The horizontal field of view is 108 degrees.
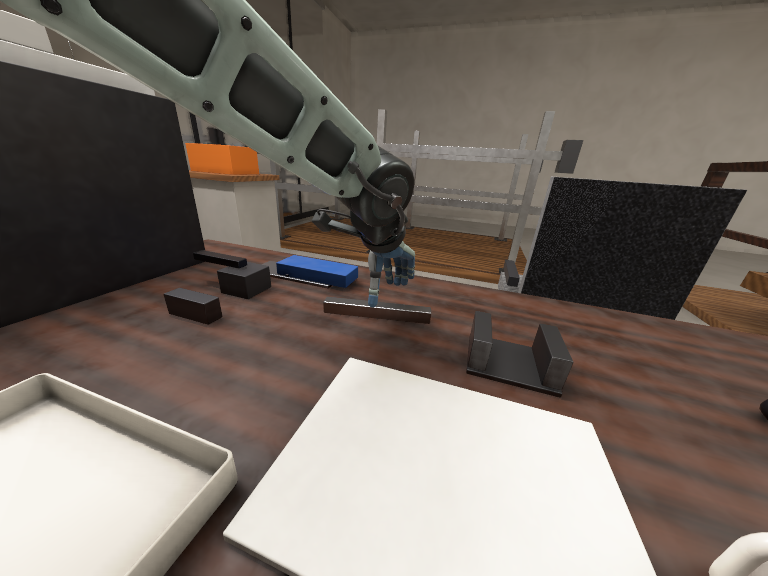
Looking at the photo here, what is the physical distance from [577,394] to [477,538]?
0.249 metres

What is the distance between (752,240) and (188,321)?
341.7 cm

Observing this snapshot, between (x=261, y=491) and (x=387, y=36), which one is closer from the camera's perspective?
(x=261, y=491)

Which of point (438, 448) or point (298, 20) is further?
point (298, 20)

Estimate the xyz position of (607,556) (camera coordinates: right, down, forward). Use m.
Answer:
(0.163, 0.196, 0.203)

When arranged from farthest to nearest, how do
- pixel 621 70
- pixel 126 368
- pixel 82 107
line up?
pixel 621 70 → pixel 82 107 → pixel 126 368

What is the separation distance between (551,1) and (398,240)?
617.2 cm

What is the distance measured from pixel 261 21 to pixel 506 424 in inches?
15.43

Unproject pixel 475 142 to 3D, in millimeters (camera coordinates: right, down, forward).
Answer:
(1831, -2911, 5551)

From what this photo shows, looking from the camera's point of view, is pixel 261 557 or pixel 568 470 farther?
pixel 568 470

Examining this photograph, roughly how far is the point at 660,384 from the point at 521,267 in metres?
2.881

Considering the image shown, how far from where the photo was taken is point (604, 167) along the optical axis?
16.591 feet

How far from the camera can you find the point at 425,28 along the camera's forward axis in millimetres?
5141

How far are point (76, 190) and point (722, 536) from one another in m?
0.917

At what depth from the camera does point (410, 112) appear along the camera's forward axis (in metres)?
5.720

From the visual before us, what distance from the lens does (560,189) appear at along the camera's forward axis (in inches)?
32.40

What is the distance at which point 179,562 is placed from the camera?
19.3cm

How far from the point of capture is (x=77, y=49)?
1956mm

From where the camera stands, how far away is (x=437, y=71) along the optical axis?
532.2cm

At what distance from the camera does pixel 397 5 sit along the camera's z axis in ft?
14.807

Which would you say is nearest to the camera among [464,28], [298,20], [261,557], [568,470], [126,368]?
[261,557]

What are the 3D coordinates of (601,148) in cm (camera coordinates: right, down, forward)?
(389.8, -250.0, 497.3)

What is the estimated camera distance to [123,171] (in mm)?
530
